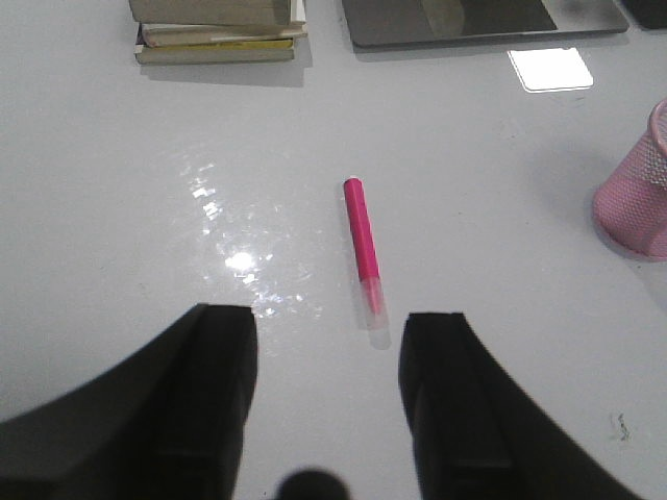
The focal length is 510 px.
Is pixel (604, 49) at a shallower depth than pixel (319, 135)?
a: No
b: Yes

a: No

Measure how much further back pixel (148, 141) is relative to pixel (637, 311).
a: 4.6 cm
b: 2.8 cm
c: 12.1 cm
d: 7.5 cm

d: 7.5 cm

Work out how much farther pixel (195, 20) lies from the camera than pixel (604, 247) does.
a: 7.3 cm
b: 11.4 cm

a: 7.3 cm

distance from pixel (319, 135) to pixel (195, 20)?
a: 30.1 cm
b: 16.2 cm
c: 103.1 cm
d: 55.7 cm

b: 16.2 cm

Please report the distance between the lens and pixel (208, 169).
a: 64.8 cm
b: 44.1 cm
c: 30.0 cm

b: 44.1 cm

